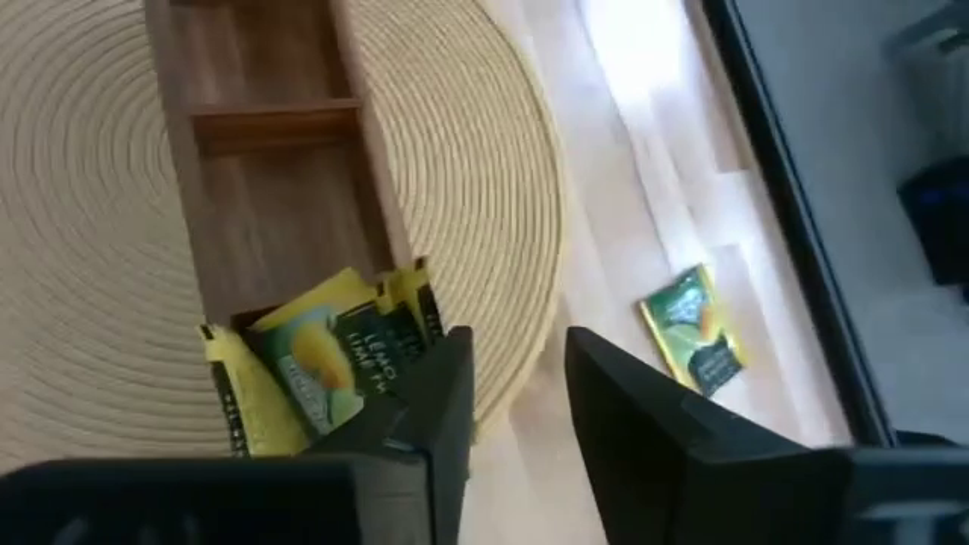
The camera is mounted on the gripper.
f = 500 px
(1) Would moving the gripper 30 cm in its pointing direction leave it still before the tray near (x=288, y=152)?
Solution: No.
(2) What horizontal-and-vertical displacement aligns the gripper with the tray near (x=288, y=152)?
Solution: Left 10.2 cm, up 2.7 cm.
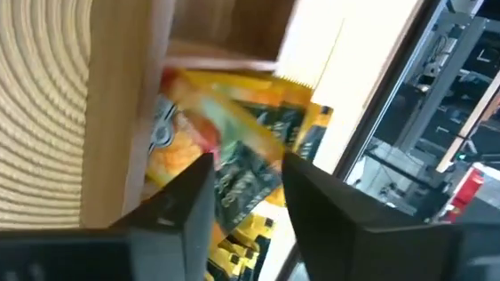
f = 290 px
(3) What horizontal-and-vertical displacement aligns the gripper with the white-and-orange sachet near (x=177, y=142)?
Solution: Left 3.1 cm, up 0.6 cm.
